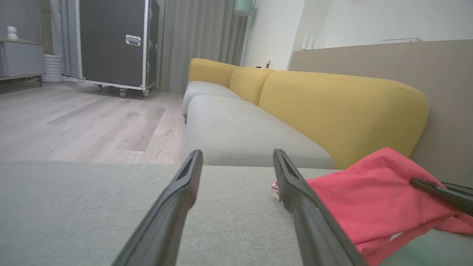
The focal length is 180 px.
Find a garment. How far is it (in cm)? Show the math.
Location: (380, 208)
Opposite edges: (371, 154), (407, 242)
Size in pixels = sqrt((407 - 371)**2 + (242 - 154)**2) = 95 px
Real size ~ 12.7 cm
Depth = focal length * real size / size in pixels = 180 * 12.7 / 95 = 24.1 cm
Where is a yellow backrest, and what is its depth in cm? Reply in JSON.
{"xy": [358, 113], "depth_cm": 70.9}
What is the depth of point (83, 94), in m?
2.06
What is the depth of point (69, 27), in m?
2.56
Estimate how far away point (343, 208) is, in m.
0.24
